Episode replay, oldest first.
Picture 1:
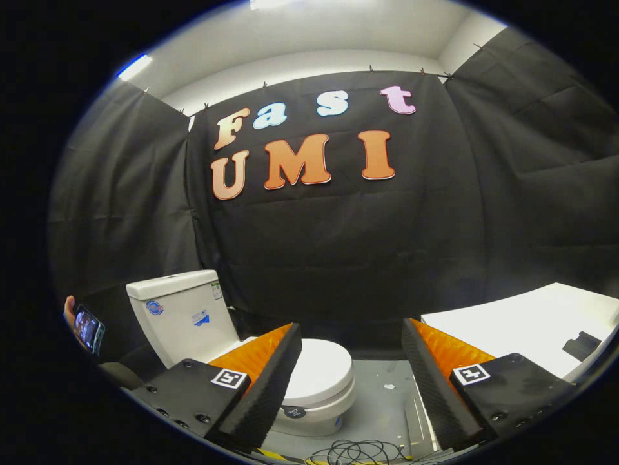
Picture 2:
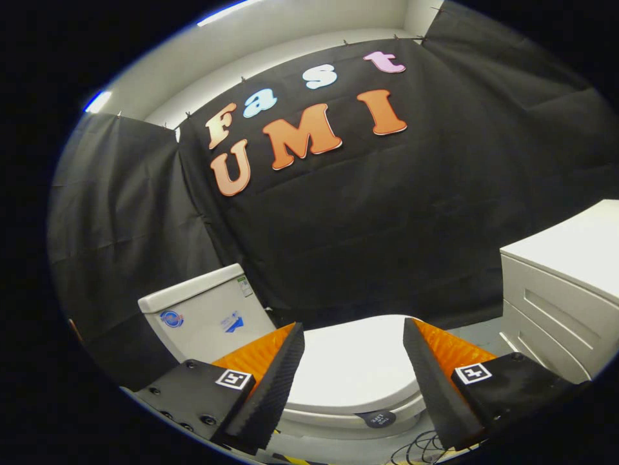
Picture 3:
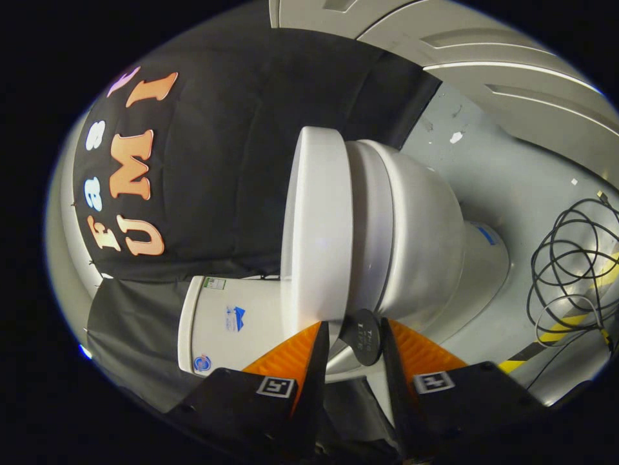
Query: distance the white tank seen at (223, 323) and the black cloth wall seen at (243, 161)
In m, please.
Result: Estimated: 0.85 metres.
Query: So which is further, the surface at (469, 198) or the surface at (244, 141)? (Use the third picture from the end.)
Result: The surface at (244, 141) is deeper.
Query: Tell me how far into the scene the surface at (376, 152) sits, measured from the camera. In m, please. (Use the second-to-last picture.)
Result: It's roughly 0.94 metres from the lens.
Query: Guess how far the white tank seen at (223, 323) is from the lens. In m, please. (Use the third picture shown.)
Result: About 0.48 metres.
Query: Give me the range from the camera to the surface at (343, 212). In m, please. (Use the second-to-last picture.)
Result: Its depth is about 1.09 metres.
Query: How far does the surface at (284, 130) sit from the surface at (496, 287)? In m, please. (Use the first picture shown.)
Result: 1.75 metres
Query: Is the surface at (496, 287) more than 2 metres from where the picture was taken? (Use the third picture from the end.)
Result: nope
